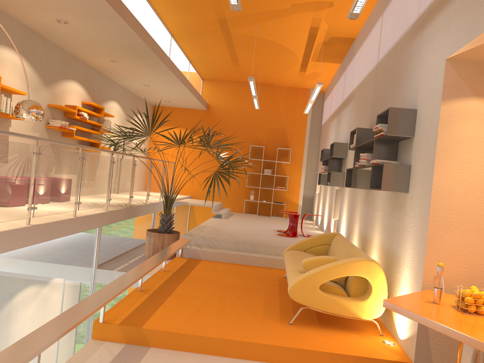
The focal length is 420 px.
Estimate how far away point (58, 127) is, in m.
7.053
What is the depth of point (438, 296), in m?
2.895
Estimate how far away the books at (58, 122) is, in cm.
705.9
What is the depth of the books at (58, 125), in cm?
704.6
